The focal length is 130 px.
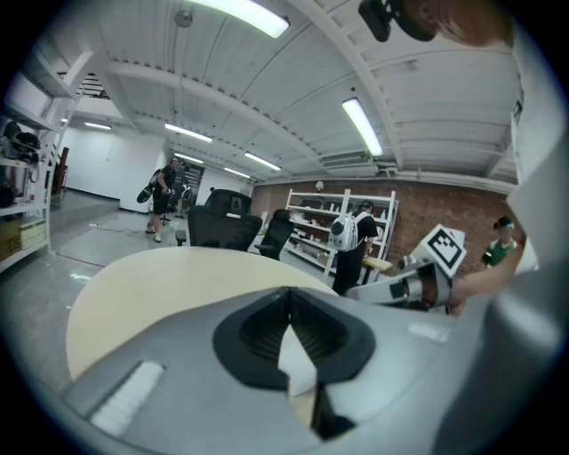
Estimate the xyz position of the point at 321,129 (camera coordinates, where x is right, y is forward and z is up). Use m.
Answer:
(0.648, 2.177, 1.758)

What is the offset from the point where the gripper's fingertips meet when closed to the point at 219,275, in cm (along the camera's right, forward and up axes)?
(-29.3, 40.0, -17.0)

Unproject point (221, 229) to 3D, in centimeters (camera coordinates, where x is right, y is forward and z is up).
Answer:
(-40.3, 78.6, -4.2)

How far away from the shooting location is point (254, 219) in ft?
2.966

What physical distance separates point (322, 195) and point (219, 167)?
3786mm

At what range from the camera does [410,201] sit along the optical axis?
2.168m

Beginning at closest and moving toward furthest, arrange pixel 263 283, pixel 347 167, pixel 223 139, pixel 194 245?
pixel 263 283 < pixel 194 245 < pixel 347 167 < pixel 223 139

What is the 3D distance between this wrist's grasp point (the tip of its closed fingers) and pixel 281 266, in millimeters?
728

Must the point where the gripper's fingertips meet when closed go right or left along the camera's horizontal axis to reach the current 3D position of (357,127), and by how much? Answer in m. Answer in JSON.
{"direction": "right", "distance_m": 0.907}

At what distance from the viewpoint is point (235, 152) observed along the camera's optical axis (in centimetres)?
371.3

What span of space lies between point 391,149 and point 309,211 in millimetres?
2346

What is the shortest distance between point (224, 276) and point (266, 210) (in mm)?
4404

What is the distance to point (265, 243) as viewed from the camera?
5.441 ft

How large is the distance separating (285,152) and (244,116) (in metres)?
1.644

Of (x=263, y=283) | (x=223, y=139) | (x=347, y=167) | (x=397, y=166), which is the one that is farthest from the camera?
(x=223, y=139)

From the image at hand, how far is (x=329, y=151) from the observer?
2.875 meters

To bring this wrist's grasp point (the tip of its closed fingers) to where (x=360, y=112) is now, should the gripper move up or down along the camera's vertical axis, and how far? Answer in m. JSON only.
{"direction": "up", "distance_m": 1.313}

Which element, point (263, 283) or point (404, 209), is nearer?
point (263, 283)

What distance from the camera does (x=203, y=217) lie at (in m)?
0.683

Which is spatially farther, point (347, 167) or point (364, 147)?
point (347, 167)

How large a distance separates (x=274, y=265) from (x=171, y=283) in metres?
0.551

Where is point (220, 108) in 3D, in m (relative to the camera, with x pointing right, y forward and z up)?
(-1.277, 1.952, 2.192)

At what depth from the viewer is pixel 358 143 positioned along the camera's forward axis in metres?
2.253

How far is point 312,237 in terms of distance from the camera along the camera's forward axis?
338.7 centimetres

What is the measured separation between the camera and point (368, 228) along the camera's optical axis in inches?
50.94

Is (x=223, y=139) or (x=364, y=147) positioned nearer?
(x=364, y=147)

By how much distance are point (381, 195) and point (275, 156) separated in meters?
3.105
